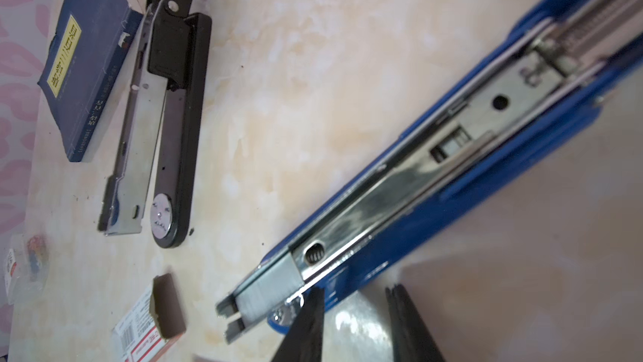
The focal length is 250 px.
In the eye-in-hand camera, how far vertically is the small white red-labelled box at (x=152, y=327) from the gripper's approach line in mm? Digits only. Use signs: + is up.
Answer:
-78
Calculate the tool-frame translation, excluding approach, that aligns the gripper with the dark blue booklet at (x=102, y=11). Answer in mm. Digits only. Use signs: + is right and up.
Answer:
(-256, 96)
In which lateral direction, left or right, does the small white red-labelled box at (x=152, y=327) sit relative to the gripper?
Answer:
left
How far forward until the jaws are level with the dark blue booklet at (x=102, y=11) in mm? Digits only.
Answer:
232
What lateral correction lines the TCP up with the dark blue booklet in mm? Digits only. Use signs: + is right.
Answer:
-256
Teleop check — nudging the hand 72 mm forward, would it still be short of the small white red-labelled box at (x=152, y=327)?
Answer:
no
